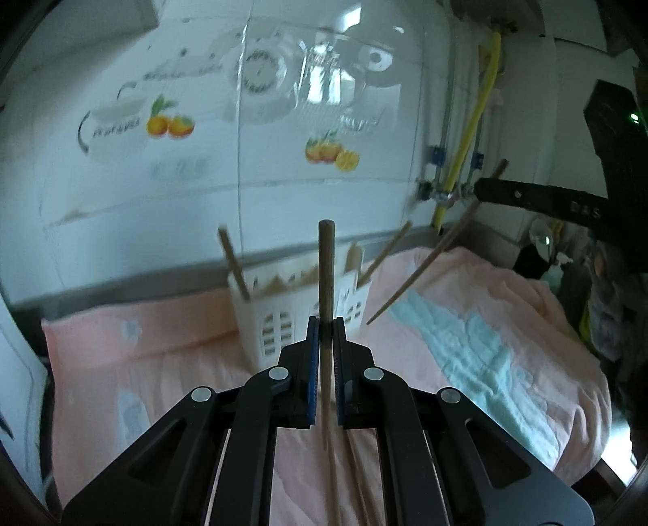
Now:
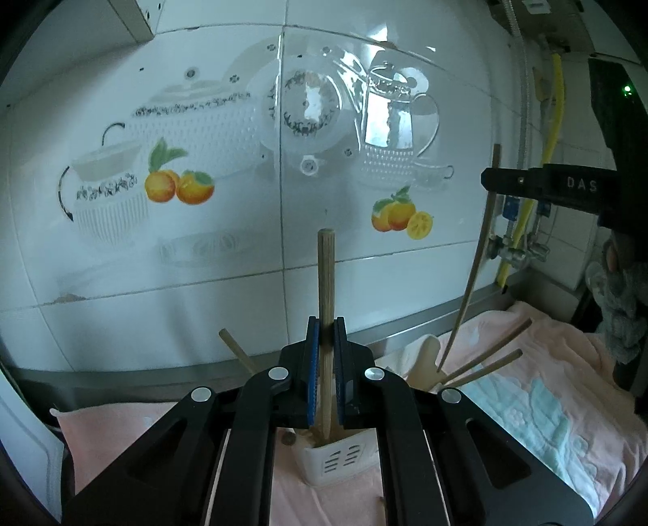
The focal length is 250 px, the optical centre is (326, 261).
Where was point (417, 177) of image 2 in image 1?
[345, 124]
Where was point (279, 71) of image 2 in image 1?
[243, 51]
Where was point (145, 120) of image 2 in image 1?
[149, 82]
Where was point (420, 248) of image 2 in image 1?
[349, 180]
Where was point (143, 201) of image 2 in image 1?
[143, 136]
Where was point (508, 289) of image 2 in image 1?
[445, 232]
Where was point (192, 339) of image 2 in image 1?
[167, 243]
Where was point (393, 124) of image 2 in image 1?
[325, 86]
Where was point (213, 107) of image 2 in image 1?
[197, 74]
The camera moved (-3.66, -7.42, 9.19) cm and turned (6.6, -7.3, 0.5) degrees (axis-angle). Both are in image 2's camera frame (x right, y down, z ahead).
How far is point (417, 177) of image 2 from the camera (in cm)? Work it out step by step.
Match in image 1: (345, 124)
Lens distortion: too large to triangulate
Estimated depth: about 27.3 cm
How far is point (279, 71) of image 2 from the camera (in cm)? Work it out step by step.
Match in image 1: (243, 51)
Lens distortion: too large to triangulate
Estimated depth: about 17.3 cm
